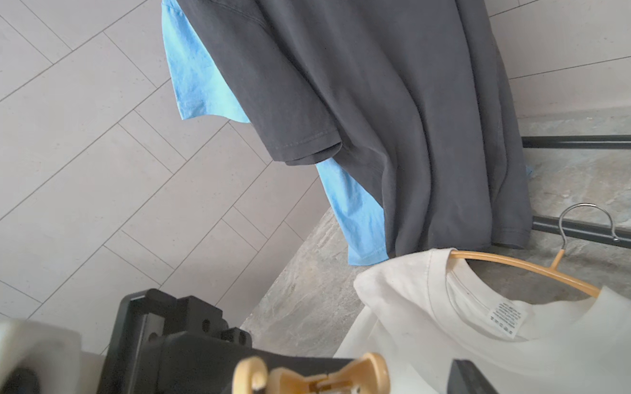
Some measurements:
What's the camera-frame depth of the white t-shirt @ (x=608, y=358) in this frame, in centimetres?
roughly 22.1 cm
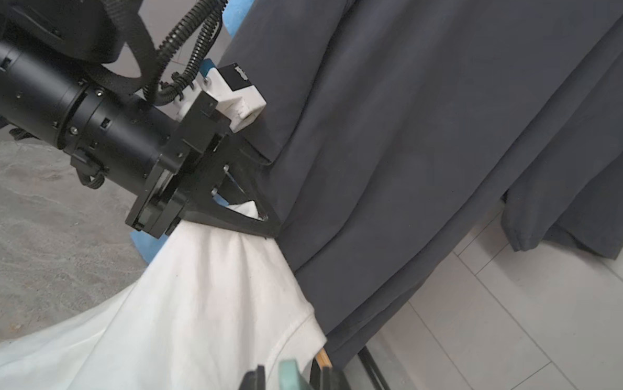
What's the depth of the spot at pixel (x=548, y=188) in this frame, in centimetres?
roughly 40.2 cm
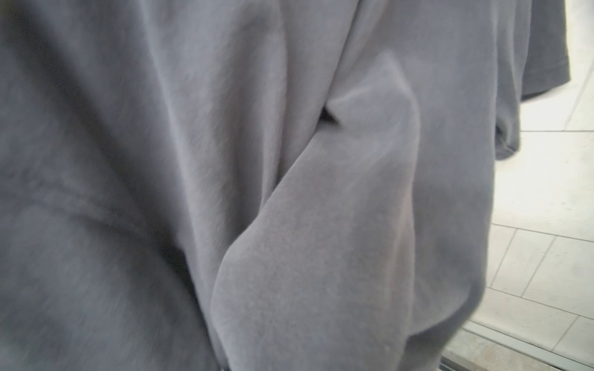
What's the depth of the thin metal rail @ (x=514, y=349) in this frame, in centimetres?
roughly 34.9 cm
